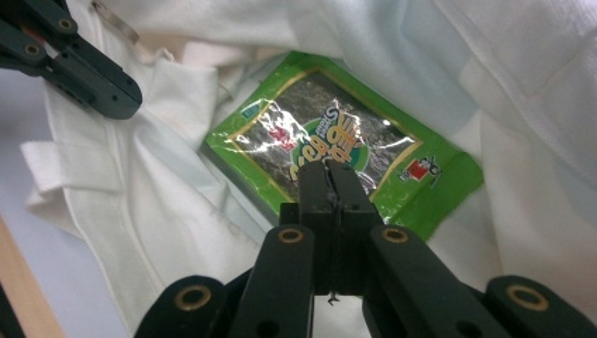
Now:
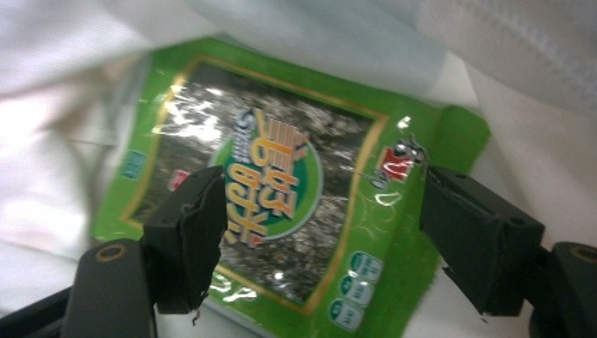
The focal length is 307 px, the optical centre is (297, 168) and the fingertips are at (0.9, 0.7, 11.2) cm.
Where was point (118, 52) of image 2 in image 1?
[279, 43]
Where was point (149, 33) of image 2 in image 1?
[301, 41]
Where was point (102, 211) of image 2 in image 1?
[215, 129]
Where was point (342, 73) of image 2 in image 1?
[404, 106]
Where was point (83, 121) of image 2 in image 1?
[228, 75]
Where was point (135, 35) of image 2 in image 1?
[293, 39]
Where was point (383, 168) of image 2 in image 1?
[409, 170]
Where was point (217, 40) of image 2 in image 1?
[332, 61]
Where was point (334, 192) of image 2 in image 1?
[372, 173]
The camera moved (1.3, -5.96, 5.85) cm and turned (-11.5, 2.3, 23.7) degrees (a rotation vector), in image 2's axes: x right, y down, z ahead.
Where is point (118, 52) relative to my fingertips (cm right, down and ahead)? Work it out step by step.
In image 1: (279, 43)
Lens distortion: small
With the camera's turn undone = (279, 43) rotated by (11.5, -2.3, -23.7) degrees = (196, -12)
Parallax in x = 196 - 118 = 78 px
Pixels from centre = 196 - 297 = -101 px
Depth = (focal length * move right - pixels from centre * move ahead) / parallax = (307 * 1.3 - (-101) * 5.85) / 78 = (399.1 - (-590.85)) / 78 = 989.95 / 78 = 12.7 cm
Right of the camera = (x - centre x) * depth / focal length = (118 - 297) * 12.7 / 307 = -7.4 cm
Down from the camera = (y - centre y) * depth / focal length = (52 - 168) * 12.7 / 307 = -4.8 cm
From the fingertips = (right, down, depth) - fingertips = (-7.4, -4.8, 12.7) - (0.9, 0.7, 11.2) = (-8.3, -5.5, 1.5) cm
Would the fingertips close on that exact spot? no
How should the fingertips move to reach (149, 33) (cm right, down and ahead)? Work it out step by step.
In image 1: (301, 41)
Lens distortion: small
With the camera's turn undone = (301, 41) rotated by (11.5, -2.3, -23.7) degrees = (218, -24)
Parallax in x = 218 - 149 = 69 px
Pixels from centre = 218 - 297 = -79 px
Depth = (focal length * move right - pixels from centre * move ahead) / parallax = (307 * 1.3 - (-79) * 5.85) / 69 = (399.1 - (-462.15)) / 69 = 861.25 / 69 = 12.5 cm
Right of the camera = (x - centre x) * depth / focal length = (149 - 297) * 12.5 / 307 = -6.0 cm
Down from the camera = (y - centre y) * depth / focal length = (33 - 168) * 12.5 / 307 = -5.5 cm
From the fingertips = (right, down, depth) - fingertips = (-6.0, -5.5, 12.5) - (0.9, 0.7, 11.2) = (-6.9, -6.2, 1.3) cm
Would the fingertips close on that exact spot? no
